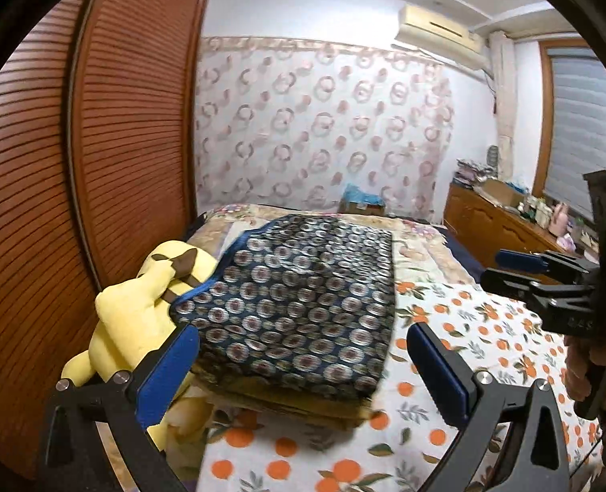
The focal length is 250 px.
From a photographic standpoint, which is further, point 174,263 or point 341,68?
point 341,68

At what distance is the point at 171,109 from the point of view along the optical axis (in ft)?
2.649

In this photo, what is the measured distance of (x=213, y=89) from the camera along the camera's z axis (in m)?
1.609

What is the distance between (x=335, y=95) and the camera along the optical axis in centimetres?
167.2

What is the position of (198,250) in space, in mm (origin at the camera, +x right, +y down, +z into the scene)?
(-233, 8, 522)

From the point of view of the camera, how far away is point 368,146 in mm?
1859

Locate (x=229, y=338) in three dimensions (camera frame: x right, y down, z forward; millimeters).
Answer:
(-58, 72, 180)

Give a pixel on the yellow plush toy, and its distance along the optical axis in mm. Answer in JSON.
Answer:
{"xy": [148, 304], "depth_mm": 343}

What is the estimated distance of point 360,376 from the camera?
15.8 cm

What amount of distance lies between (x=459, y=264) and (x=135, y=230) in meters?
1.357

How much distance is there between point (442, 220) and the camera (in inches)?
83.09

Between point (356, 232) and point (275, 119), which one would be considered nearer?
point (356, 232)

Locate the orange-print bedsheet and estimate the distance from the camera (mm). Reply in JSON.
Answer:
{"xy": [468, 348], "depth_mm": 273}

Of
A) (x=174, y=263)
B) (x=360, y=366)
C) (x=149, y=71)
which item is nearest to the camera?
(x=360, y=366)

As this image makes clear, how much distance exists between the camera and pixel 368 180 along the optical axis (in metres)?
1.982

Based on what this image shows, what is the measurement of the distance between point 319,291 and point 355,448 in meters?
0.159

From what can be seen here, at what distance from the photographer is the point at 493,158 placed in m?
1.692

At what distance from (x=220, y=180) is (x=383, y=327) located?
2.002 meters

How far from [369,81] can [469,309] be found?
1.918m
